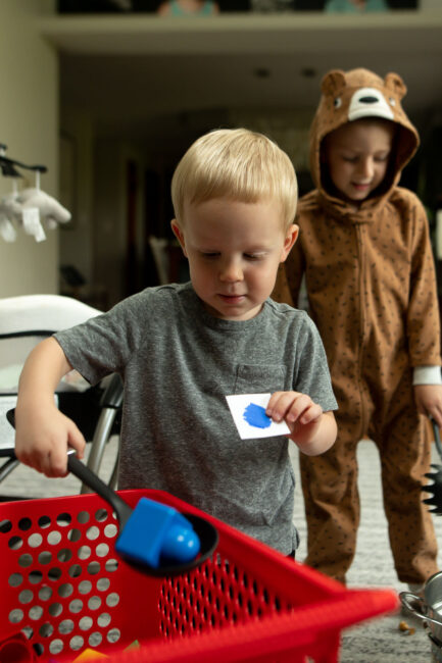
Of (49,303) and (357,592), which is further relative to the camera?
(49,303)

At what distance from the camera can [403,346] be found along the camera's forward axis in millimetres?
1212

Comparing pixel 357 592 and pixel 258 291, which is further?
pixel 258 291

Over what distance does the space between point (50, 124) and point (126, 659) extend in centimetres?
410

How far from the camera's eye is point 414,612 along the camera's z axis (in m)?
0.76

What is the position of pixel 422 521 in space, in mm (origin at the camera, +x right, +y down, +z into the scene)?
(401, 379, 1207)

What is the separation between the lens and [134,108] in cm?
654

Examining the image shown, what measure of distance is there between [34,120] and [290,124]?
368 centimetres

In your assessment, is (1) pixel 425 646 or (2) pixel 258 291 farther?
(1) pixel 425 646

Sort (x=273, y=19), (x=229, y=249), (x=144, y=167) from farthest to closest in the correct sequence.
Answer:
(x=144, y=167)
(x=273, y=19)
(x=229, y=249)

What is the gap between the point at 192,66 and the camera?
5.16 metres

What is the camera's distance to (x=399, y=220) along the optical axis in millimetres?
1206

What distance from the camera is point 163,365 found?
0.74m

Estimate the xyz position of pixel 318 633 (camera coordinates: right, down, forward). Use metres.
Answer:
(0.06, 0.19, 0.37)

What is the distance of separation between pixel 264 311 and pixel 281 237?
12 centimetres

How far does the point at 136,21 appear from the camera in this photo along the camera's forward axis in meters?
3.60

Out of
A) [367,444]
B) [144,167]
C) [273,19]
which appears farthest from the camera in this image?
[144,167]

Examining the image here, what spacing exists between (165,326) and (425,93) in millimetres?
6044

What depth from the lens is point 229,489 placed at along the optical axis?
2.35ft

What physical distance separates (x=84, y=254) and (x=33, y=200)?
586 centimetres

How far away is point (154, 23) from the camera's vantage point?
11.8 ft

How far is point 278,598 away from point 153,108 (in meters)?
6.67

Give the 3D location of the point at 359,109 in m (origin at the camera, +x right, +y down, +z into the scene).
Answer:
(0.26, -0.42, 1.14)
